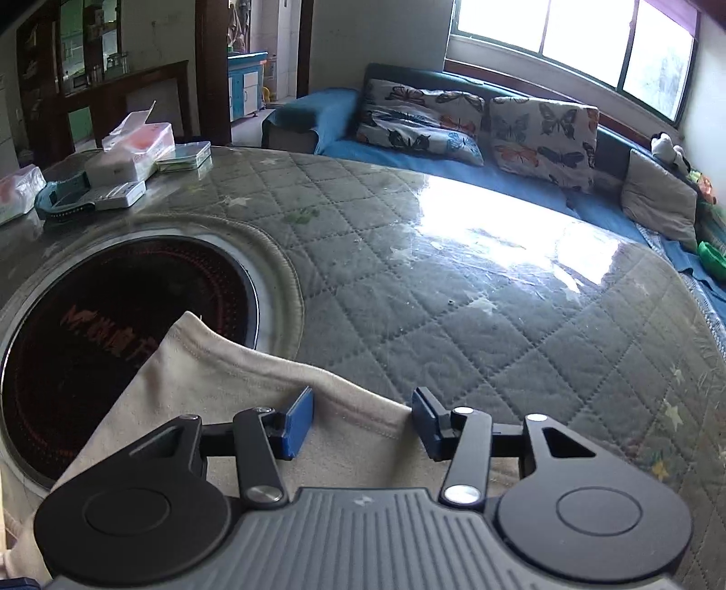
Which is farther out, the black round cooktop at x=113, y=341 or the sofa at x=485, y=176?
the sofa
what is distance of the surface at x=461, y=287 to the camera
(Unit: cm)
25.0 cm
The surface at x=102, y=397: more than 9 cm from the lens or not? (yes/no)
yes
